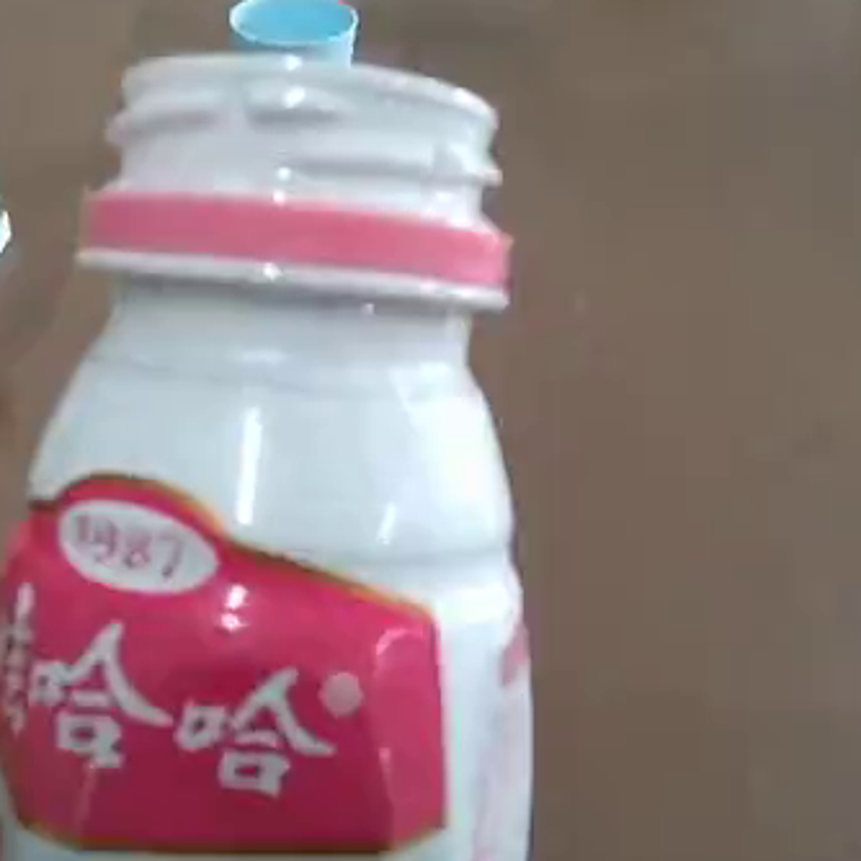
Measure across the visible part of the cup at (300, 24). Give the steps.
Physical size ≈ 7.6 cm
Opposite edges: (229, 17), (357, 31)
Apparent size = √((357 - 229)² + (31 - 17)²) = 129 px
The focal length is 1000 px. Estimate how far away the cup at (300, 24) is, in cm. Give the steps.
Distance = focal length × physical size / apparent size = 1000 × 7.6 / 129 = 58.9 cm
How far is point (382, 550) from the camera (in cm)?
7.9
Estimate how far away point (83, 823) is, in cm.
7.8
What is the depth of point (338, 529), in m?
0.078
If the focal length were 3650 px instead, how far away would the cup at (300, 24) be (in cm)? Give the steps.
Distance = focal length × physical size / apparent size = 3650 × 7.6 / 129 = 215.0 cm
